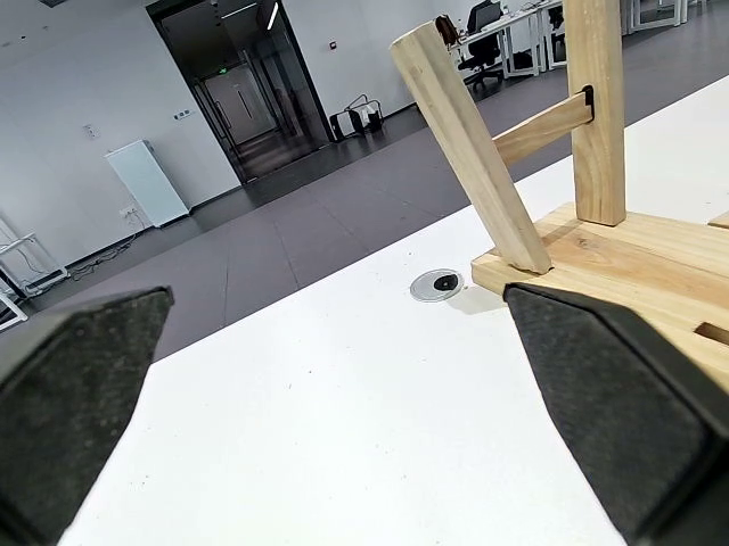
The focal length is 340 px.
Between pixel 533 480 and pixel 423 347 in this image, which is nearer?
pixel 533 480

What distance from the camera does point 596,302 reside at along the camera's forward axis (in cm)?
6.8

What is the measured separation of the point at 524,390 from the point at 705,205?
30.3 centimetres

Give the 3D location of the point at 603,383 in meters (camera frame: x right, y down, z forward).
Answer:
(0.043, 0.017, 0.062)

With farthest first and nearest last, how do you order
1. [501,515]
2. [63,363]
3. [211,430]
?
[211,430] > [501,515] > [63,363]

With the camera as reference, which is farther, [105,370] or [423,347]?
[423,347]

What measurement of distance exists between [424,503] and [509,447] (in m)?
0.07

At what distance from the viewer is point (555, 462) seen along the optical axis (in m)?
0.21

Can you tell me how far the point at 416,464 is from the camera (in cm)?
24.2

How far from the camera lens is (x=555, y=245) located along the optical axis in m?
0.36

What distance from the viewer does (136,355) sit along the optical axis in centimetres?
8.0

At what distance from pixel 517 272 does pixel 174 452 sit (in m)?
0.39

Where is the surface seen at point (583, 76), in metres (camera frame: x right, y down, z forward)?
(0.189, -0.183, 0.297)

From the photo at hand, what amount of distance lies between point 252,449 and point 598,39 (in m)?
0.45

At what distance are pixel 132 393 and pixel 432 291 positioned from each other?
367mm

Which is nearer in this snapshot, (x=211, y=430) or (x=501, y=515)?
(x=501, y=515)

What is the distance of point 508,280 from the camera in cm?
34.2

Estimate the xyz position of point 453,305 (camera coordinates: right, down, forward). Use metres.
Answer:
(0.099, 0.019, 0.381)

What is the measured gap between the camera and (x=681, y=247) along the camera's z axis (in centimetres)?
28.5

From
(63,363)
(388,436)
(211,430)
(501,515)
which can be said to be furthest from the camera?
(211,430)

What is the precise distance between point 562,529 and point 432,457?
83mm

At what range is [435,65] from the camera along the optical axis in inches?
9.94

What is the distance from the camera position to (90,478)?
6.4 cm
